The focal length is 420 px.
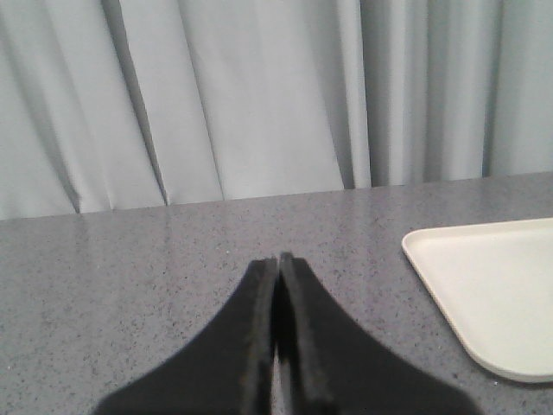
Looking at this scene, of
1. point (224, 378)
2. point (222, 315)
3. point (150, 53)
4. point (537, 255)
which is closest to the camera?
point (224, 378)

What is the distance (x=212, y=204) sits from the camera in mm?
652

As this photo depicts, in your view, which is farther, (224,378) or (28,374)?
(28,374)

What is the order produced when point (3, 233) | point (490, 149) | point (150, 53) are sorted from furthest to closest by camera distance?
point (490, 149)
point (3, 233)
point (150, 53)

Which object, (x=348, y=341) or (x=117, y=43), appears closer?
(x=348, y=341)

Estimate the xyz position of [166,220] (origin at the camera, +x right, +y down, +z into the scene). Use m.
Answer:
(-0.158, 0.046, 0.604)

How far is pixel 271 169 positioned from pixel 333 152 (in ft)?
0.330

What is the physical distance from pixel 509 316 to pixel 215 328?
330mm

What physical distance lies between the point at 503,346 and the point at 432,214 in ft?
0.832

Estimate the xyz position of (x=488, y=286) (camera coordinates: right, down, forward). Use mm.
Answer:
(187, 87, 378)

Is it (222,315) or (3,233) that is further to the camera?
(3,233)

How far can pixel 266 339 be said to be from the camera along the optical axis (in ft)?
0.280

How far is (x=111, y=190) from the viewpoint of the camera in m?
0.656

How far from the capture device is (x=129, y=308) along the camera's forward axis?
0.407m

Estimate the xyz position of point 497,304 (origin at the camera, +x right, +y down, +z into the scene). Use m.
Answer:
(0.182, 0.096, 0.353)

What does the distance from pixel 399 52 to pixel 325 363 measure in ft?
2.013

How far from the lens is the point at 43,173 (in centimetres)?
65.1

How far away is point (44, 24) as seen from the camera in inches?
22.86

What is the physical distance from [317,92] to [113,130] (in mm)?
303

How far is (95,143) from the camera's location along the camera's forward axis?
62.6 centimetres

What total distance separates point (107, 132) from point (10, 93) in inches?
5.53

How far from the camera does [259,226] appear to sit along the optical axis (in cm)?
55.7

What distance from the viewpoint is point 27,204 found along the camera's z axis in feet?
2.199
